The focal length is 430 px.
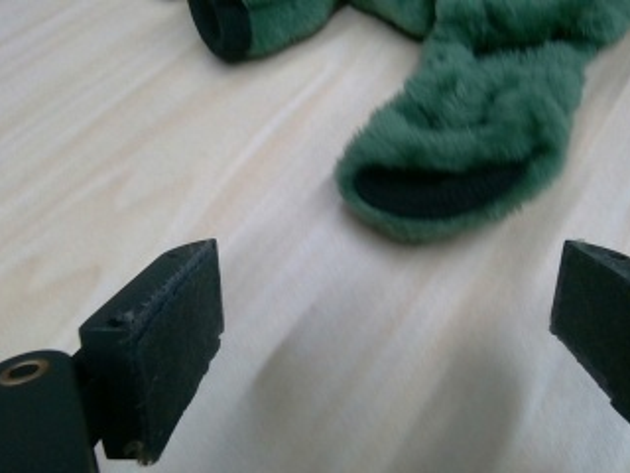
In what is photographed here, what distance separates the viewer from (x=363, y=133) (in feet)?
0.43

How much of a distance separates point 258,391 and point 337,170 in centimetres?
6.9

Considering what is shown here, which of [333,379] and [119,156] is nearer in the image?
[333,379]

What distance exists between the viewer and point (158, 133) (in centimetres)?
17.0

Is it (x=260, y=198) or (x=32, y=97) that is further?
(x=32, y=97)

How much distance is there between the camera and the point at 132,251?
0.14 meters

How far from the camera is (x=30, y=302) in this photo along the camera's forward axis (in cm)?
14.1

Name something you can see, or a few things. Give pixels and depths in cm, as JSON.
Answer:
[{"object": "green fleece garment", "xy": [469, 138], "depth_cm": 12.0}]

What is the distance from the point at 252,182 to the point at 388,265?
0.06 meters

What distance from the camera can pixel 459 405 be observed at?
0.11 meters

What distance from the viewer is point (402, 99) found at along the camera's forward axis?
5.35 inches

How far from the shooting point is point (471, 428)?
0.11 m

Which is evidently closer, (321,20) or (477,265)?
(477,265)

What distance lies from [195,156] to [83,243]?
0.05m

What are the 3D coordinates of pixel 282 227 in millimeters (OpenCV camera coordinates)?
(-10, -3, 142)

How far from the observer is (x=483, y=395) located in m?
0.11

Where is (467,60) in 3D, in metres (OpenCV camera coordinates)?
(0.053, -0.061, 0.144)

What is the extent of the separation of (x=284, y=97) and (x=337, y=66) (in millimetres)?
27
